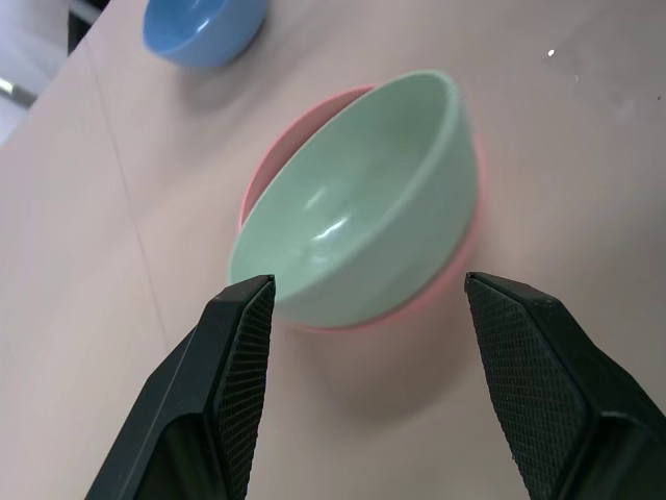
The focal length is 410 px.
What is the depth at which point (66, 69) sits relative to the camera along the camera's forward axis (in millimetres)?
612

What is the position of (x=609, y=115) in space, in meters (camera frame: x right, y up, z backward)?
(0.136, 0.067, -0.199)

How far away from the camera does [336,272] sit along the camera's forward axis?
0.144 metres

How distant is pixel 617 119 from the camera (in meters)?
0.196

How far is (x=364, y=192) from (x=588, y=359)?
178mm

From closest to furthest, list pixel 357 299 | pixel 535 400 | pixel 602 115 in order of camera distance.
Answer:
pixel 535 400 → pixel 357 299 → pixel 602 115

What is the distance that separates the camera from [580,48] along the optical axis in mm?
214

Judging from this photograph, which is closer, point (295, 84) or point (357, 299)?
point (357, 299)

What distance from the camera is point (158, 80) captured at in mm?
445

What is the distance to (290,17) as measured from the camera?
34.8cm

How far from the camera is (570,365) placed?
6.2cm

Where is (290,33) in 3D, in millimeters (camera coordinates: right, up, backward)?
(-35, 183, -342)

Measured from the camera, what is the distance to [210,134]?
0.367 metres

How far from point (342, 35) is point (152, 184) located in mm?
227

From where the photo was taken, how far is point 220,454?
2.39 inches

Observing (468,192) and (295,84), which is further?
(295,84)

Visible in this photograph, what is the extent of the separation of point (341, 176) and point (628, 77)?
0.151 meters

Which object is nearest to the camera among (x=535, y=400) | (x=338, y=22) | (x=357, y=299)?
(x=535, y=400)

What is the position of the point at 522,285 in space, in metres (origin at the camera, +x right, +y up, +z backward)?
(0.040, -0.007, -0.085)

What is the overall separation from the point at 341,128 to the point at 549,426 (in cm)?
18.6

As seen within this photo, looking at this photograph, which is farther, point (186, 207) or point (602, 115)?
point (186, 207)

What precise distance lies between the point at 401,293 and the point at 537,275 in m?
0.077

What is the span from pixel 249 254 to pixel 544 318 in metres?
0.181
